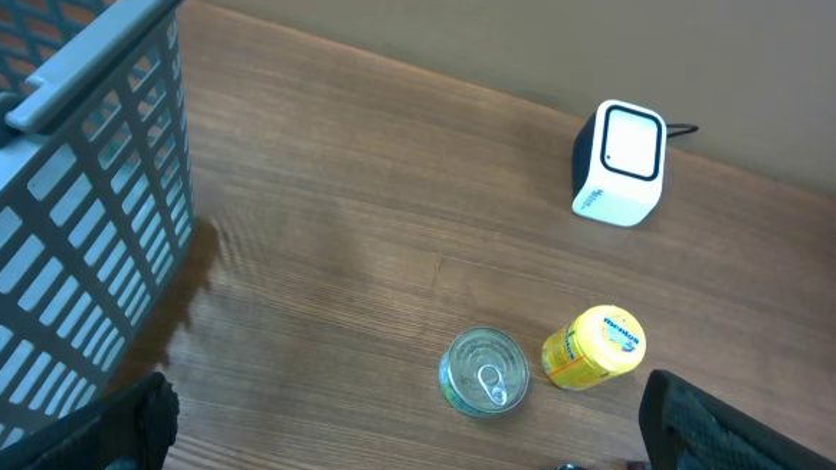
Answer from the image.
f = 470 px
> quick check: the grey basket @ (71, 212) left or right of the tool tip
left
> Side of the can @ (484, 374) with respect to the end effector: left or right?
right
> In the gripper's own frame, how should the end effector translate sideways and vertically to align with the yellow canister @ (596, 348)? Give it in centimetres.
right: 15.2 cm / down: 17.8 cm
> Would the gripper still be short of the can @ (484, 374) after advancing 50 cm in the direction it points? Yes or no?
no
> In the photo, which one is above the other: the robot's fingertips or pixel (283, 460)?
the robot's fingertips
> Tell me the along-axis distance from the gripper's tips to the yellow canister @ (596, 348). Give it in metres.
~0.227 m
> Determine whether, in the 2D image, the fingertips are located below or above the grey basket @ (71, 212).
below
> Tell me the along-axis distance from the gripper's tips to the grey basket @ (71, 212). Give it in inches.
~5.2 in
